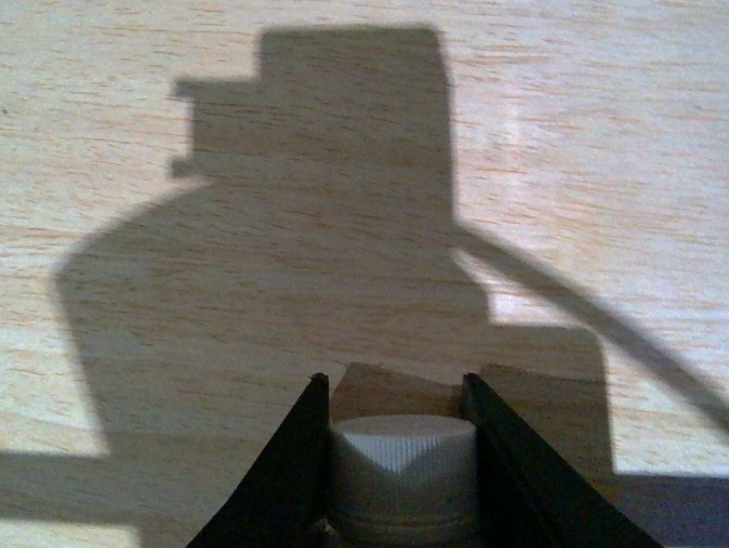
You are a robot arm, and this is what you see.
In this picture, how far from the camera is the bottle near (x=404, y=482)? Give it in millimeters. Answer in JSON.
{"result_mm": 80}

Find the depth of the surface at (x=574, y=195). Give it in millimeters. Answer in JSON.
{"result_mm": 107}

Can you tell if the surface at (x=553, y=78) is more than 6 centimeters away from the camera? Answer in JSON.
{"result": true}

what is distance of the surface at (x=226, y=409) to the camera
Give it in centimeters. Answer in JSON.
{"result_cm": 11.0}

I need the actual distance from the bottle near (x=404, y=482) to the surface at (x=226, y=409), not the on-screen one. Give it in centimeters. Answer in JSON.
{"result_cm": 4.8}

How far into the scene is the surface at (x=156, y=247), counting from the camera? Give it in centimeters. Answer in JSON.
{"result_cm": 11.5}

